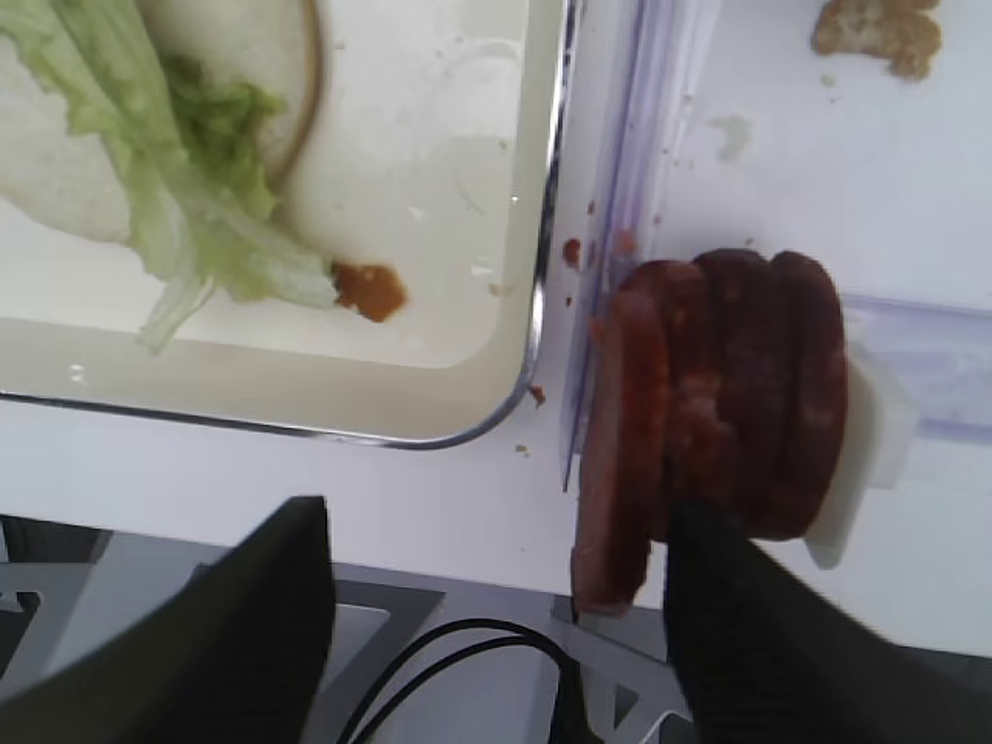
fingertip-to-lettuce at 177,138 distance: 3.8 inches
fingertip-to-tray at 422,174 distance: 3.9 inches
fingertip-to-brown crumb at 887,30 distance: 5.3 inches
